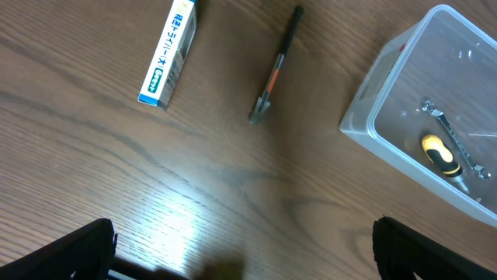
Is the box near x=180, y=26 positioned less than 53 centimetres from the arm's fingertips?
yes

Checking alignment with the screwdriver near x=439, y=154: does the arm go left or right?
right

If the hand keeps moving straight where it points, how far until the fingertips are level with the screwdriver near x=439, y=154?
10.4 inches

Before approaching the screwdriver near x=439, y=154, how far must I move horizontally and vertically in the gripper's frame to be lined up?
right 11.4 inches, then down 4.6 inches

